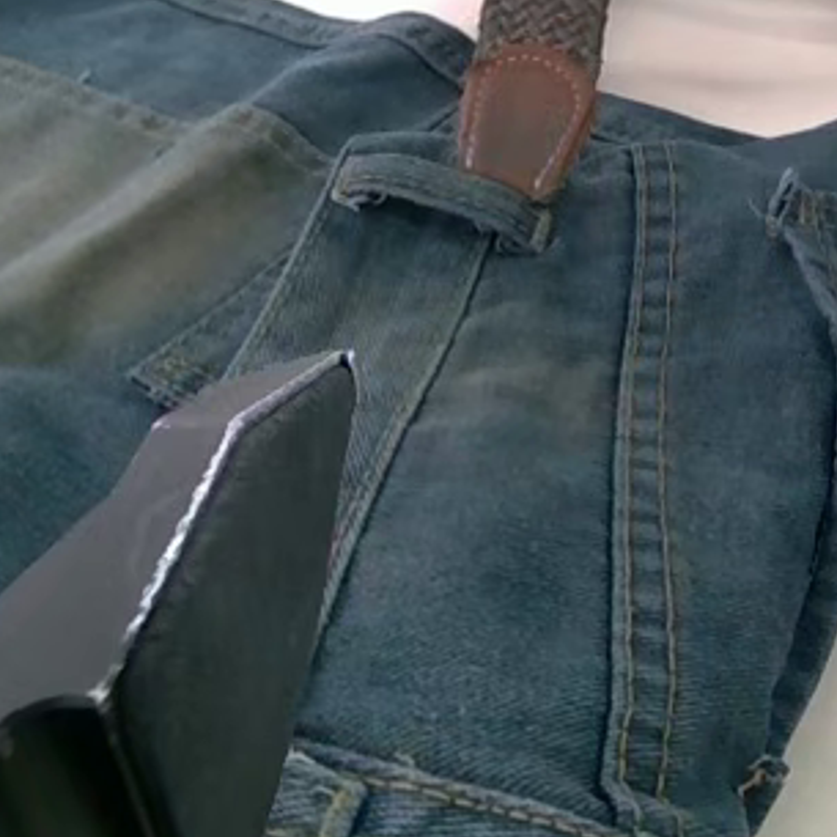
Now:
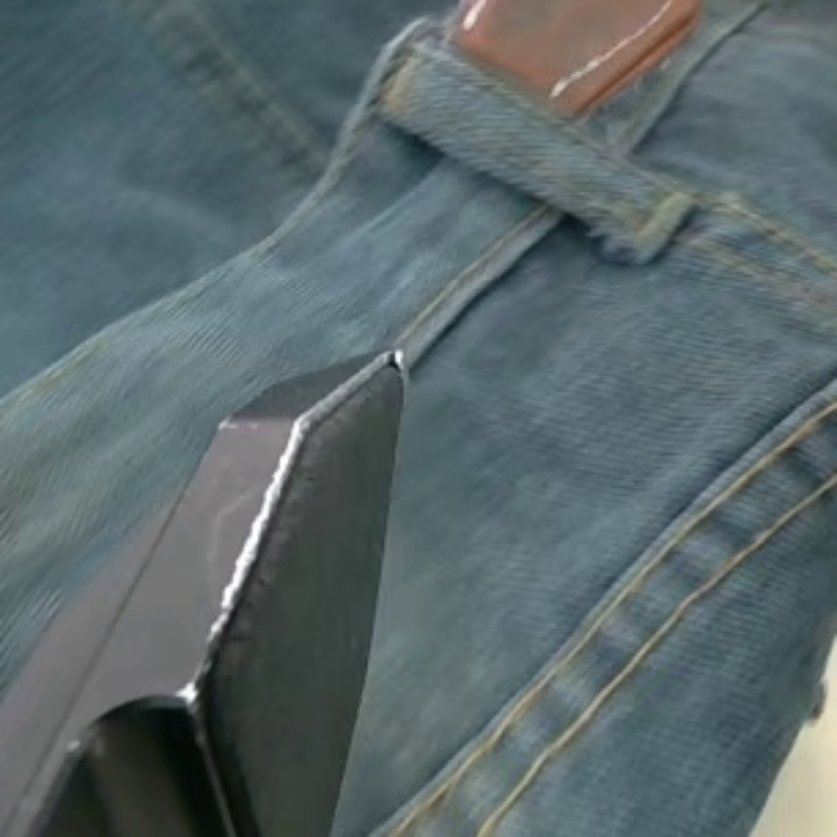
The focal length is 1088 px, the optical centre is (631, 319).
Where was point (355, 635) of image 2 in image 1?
on the gripper
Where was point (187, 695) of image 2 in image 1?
on the gripper
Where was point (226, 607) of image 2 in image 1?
on the gripper
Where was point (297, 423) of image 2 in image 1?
on the gripper
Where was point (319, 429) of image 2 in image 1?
on the gripper
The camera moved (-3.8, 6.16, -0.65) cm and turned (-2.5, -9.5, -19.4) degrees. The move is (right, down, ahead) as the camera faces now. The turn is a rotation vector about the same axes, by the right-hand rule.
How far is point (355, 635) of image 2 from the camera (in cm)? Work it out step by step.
Match in image 1: it moves with the camera, so can't triangulate
Depth ≈ 8.4 cm
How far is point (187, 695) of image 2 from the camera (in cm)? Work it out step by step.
Match in image 1: it moves with the camera, so can't triangulate
Depth ≈ 5.8 cm
